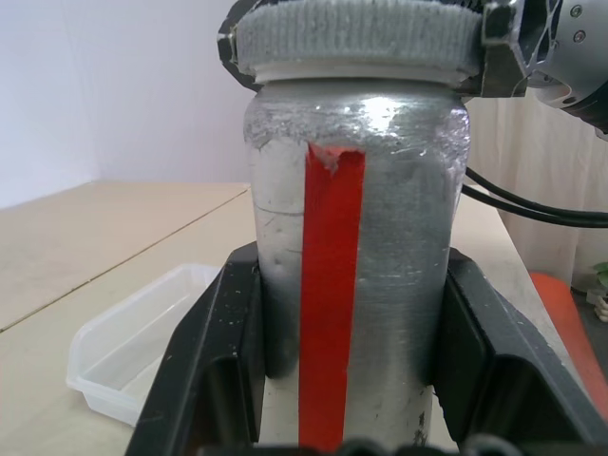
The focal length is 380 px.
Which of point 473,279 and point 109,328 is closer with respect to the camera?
point 473,279

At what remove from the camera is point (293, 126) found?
0.202ft

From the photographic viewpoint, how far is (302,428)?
2.91 inches

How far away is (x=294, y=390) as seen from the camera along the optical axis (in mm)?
80

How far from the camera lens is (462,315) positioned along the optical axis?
6.6 centimetres

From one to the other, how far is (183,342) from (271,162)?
3.4 centimetres

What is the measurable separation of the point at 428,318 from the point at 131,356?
0.20 meters

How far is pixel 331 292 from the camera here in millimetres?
62

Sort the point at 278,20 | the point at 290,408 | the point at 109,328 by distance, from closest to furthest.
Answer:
1. the point at 278,20
2. the point at 290,408
3. the point at 109,328

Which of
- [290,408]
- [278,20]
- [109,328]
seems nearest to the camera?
[278,20]

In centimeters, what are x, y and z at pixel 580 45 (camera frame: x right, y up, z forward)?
(13.6, 9.1, 18.3)

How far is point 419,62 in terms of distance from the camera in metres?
0.06

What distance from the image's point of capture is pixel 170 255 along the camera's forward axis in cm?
39.1

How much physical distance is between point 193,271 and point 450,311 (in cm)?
22.3

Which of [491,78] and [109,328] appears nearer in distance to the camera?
[491,78]

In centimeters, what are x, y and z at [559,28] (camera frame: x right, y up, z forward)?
(12.4, 9.9, 18.2)

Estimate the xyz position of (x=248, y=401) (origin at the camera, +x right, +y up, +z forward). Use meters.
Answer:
(-0.010, -0.030, 0.065)

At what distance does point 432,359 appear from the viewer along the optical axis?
3.03 inches

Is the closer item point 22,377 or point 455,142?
point 455,142

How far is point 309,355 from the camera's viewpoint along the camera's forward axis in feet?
0.22

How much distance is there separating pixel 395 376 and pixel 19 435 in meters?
0.21

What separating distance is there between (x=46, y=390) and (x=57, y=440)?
1.69 inches
